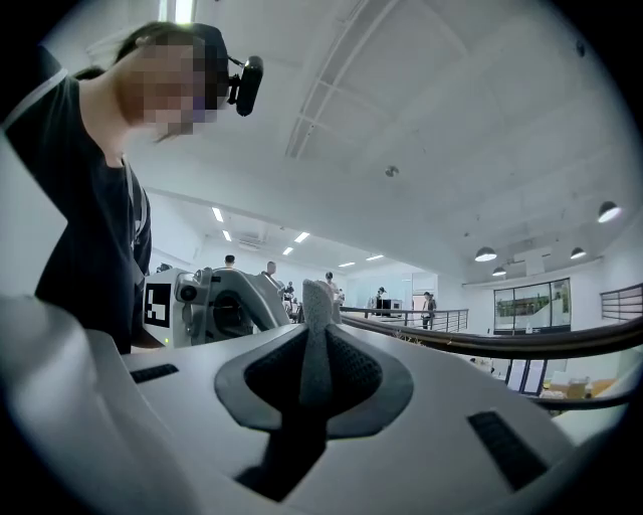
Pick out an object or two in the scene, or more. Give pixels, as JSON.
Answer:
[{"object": "cloth", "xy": [318, 302]}]

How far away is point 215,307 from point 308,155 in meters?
3.058

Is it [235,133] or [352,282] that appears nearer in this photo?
[235,133]

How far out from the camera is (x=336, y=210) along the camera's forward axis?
2730 millimetres

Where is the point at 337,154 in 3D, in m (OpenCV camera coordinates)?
(0.371, -1.793, 2.521)

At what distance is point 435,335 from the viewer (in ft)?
1.731

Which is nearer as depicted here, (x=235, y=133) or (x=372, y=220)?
(x=235, y=133)

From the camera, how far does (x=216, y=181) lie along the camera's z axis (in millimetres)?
2004

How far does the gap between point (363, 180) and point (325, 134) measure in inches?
52.16

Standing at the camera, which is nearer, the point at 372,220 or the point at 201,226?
the point at 372,220

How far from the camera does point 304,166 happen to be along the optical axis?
2597 mm

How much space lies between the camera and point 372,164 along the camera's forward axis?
2.615m

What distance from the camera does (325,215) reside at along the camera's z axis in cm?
262.7

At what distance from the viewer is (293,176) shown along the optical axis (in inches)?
98.20

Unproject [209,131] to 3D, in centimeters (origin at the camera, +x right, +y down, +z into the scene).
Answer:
(-177.5, -198.8, 179.9)

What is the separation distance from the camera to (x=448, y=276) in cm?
415.8

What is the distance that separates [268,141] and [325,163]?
1143 millimetres

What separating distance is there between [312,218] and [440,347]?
233.7 cm
